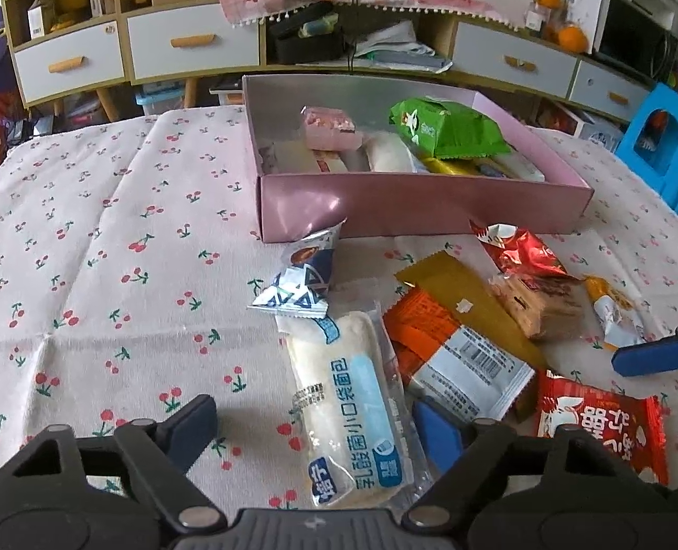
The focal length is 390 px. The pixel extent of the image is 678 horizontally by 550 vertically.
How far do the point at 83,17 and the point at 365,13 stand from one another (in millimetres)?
847

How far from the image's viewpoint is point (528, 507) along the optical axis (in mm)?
55

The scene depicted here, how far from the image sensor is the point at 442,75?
101.7 cm

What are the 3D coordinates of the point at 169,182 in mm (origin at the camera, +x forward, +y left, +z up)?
(268, 126, 72)

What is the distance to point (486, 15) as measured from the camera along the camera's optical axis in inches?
35.17

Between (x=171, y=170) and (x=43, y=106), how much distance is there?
1085mm

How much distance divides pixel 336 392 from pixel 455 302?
86mm

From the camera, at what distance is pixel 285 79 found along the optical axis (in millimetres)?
328

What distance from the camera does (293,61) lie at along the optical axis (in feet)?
3.113

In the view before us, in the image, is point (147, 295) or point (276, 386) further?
point (147, 295)

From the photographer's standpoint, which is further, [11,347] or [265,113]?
[265,113]

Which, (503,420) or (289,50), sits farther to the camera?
(289,50)

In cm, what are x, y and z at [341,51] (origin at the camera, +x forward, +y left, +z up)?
(96.0, -1.6, 62.5)

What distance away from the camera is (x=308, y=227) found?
219mm

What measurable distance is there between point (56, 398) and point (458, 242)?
246 millimetres

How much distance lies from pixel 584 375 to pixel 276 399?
164mm

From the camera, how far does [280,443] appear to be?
0.141 metres

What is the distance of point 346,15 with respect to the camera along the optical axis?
0.962m

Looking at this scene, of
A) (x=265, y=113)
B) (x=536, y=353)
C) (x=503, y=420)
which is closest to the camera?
(x=503, y=420)

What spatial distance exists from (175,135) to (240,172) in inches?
4.21

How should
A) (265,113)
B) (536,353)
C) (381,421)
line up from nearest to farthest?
(381,421), (536,353), (265,113)

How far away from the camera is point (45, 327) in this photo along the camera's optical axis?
0.547 feet

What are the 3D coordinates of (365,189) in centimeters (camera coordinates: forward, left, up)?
(20.9, -1.4, 4.6)
